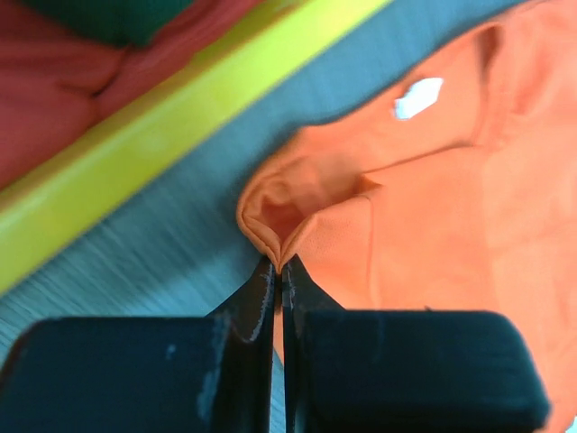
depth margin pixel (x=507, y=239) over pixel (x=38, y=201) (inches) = 8.9
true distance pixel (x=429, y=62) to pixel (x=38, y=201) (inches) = 7.9
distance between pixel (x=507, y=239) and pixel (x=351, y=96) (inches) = 8.1
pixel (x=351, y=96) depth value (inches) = 7.0
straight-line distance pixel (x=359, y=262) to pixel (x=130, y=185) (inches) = 5.9
